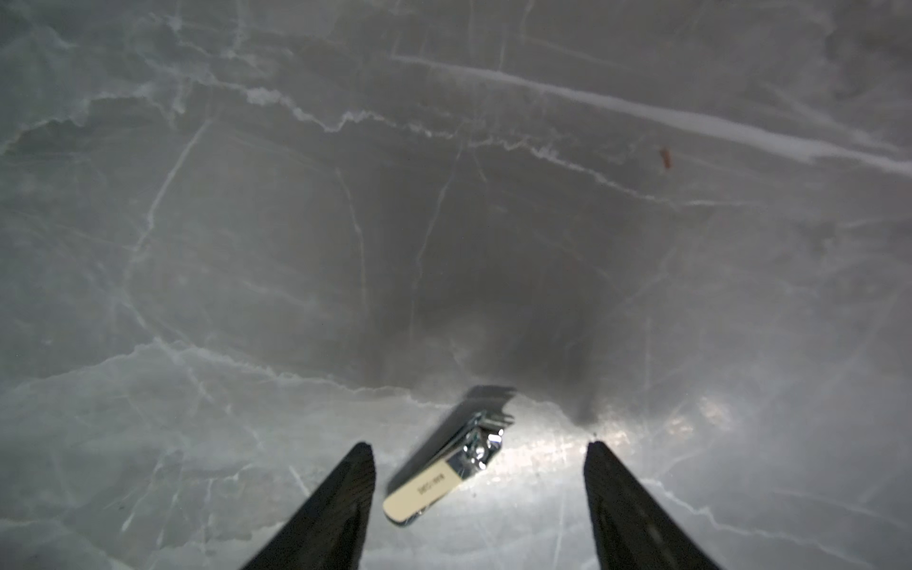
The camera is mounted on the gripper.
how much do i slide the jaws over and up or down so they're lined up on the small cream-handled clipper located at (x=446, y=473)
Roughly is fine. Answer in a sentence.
Adjust 1 centimetre to the left and 2 centimetres down.
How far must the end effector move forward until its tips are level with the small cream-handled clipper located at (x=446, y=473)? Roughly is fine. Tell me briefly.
About 1 centimetre, forward only.
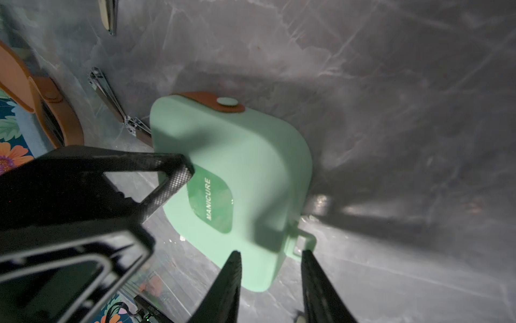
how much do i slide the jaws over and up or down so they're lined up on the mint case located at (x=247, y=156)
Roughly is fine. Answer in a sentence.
Adjust 1 centimetre to the left and 5 centimetres up.
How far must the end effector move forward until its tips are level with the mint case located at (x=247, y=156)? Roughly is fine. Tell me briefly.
About 1 centimetre, forward only.
